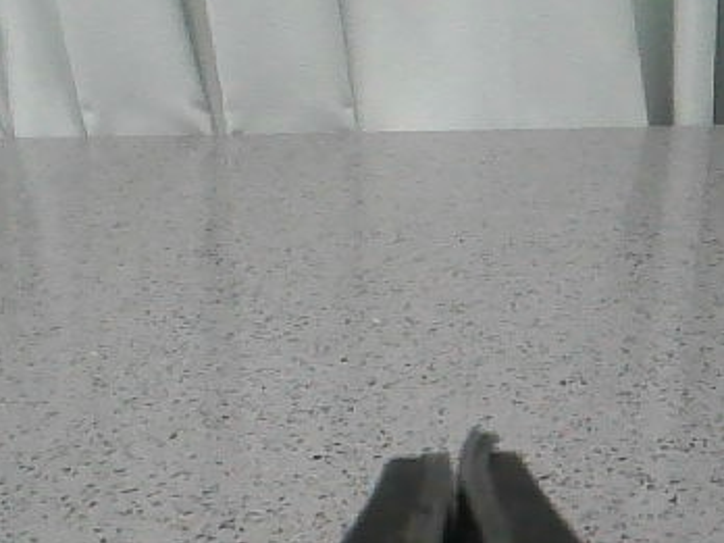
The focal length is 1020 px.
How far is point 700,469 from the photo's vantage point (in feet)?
0.936

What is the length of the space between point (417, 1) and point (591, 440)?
16.98 inches

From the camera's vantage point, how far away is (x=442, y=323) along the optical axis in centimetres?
39.2

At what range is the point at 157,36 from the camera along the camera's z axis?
680 millimetres

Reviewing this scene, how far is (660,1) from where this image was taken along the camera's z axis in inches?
26.03

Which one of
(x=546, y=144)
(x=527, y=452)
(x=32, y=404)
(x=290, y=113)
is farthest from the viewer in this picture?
(x=290, y=113)

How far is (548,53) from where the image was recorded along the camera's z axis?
66.0 cm

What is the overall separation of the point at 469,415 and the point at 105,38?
1.496 feet

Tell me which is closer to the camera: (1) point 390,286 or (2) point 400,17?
(1) point 390,286

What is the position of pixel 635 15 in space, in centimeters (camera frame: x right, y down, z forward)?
(17.9, -16.8, 65.9)

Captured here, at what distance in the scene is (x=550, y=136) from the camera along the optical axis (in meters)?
0.658

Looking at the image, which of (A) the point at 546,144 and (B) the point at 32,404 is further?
(A) the point at 546,144

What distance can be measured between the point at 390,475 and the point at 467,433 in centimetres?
20.2

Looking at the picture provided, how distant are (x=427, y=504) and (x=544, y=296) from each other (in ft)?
1.023

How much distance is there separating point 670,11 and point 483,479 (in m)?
0.615

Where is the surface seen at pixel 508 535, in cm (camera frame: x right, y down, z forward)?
(1.4, 2.5, 9.5)

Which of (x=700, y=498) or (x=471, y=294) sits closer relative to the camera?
(x=700, y=498)

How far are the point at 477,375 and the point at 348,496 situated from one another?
0.081 metres

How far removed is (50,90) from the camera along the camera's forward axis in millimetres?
708

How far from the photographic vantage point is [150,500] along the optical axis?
29.2 cm

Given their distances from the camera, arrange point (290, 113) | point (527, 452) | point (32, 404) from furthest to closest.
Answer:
point (290, 113), point (32, 404), point (527, 452)

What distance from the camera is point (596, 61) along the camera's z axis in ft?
2.170

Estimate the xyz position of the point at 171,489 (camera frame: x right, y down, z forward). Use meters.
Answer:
(-0.054, 0.062, 0.296)
